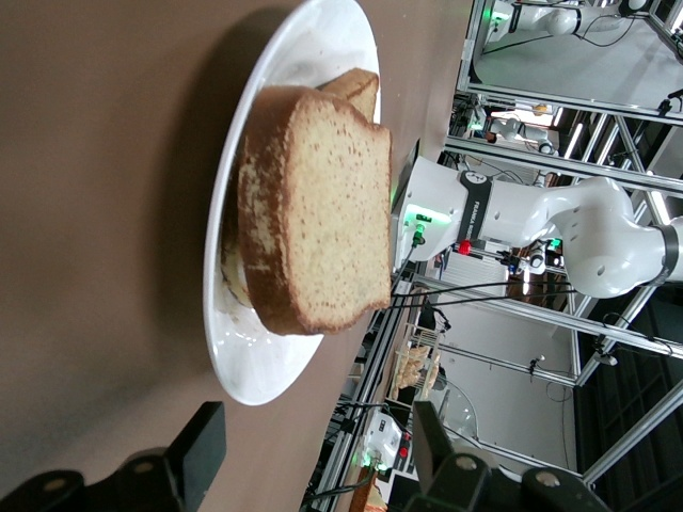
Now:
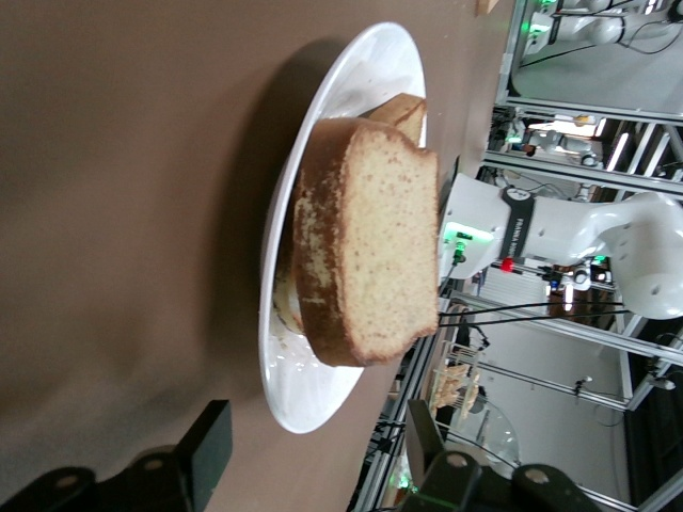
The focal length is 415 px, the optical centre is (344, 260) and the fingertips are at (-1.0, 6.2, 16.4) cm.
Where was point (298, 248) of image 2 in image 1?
[242, 214]
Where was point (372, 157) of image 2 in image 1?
[319, 126]
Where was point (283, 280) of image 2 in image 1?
[232, 252]
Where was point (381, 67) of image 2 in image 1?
[332, 38]
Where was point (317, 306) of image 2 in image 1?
[262, 273]
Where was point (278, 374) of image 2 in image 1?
[227, 345]
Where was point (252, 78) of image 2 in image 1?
[194, 42]
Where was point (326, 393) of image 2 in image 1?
[280, 367]
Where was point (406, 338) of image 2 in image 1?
[356, 310]
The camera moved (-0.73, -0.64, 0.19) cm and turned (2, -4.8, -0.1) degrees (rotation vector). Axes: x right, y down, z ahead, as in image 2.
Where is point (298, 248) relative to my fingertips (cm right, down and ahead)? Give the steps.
Same point in image 1: (242, 214)
Lens distortion: small
Without the rotation = (242, 214) rotated by (-2, 4.8, 0.1) degrees = (279, 229)
Parallax in x = 279 − 298 = -19 px
Pixels from centre = 279 − 344 = -65 px
Depth = (focal length × move right − pixels from centre × move ahead) ÷ parallax = (415 × (-0.73) − (-65) × 0.19) ÷ (-19) = (-302.95 − (-12.35)) ÷ (-19) = -290.6 ÷ (-19) = 15.3 cm
Right of the camera = (x − centre x) × depth ÷ focal length = (298 − 344) × 15.3 ÷ 415 = -1.7 cm
Down from the camera = (y − centre y) × depth ÷ focal length = (248 − 260) × 15.3 ÷ 415 = -0.4 cm
From the fingertips = (right, down, depth) − fingertips = (-1.7, -0.4, 15.3) − (-1.0, 6.2, 16.4) = (-0.7, -6.6, -1.1) cm
Between the fingers? no
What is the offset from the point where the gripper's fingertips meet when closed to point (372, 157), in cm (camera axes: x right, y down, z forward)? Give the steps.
Same point in image 1: (319, 126)
Lens distortion: small
Without the rotation = (319, 126) rotated by (-2, 4.8, 0.1) degrees = (354, 142)
Parallax in x = 354 − 372 = -18 px
Pixels from centre = 354 − 344 = 10 px
Depth = (focal length × move right − pixels from centre × move ahead) ÷ parallax = (415 × (-0.73) − 10 × 0.19) ÷ (-18) = (-302.95 − 1.9) ÷ (-18) = -304.85 ÷ (-18) = 16.9 cm
Right of the camera = (x − centre x) × depth ÷ focal length = (372 − 344) × 16.9 ÷ 415 = 1.1 cm
Down from the camera = (y − centre y) × depth ÷ focal length = (157 − 260) × 16.9 ÷ 415 = -4.2 cm
From the fingertips = (right, down, depth) − fingertips = (1.1, -4.2, 16.9) − (-1.0, 6.2, 16.4) = (2.1, -10.4, 0.5) cm
Between the fingers? no
